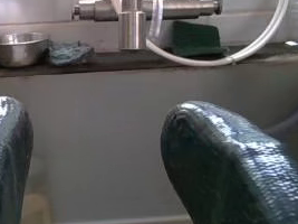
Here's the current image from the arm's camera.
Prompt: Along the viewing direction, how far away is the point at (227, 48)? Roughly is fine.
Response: 59 centimeters or so.

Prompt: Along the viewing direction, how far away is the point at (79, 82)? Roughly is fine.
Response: 55 centimeters or so.

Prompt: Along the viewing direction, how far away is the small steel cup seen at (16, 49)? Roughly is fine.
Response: 53 centimeters or so.

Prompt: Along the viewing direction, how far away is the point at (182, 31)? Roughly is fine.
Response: 61 centimeters or so.

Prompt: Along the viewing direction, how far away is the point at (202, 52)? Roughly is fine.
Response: 57 centimeters or so.

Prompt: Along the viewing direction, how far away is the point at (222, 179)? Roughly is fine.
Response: 8 centimeters or so.

